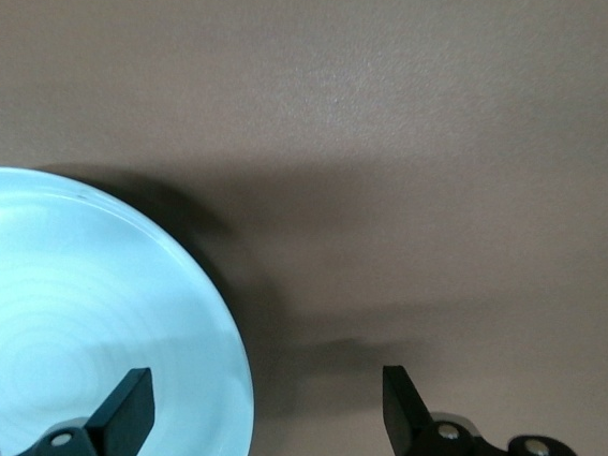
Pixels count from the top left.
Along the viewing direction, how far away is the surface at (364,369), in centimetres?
Approximately 17.8 centimetres.
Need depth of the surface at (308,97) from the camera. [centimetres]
The depth is 15.6 centimetres.
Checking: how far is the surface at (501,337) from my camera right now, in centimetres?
Its depth is about 17.5 centimetres.
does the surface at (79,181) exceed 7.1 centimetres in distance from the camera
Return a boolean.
True
